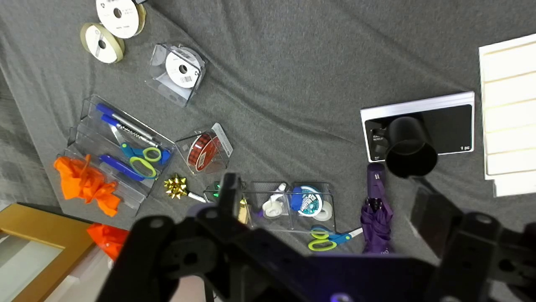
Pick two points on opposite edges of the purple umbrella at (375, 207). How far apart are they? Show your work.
Actual span ≈ 6.6 cm
Edge pixels: (361, 207), (390, 208)
Apparent span = √((390 - 361)² + (208 - 207)²) = 29 px
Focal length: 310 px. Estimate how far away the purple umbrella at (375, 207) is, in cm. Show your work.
Depth = focal length · actual span / apparent span = 310 · 6.6 / 29 = 70.6 cm
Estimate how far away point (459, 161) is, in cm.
64.3
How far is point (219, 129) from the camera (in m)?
0.75
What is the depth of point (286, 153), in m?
0.74
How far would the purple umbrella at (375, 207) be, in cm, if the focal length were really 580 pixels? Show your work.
Depth = focal length · actual span / apparent span = 580 · 6.6 / 29 = 132.0 cm
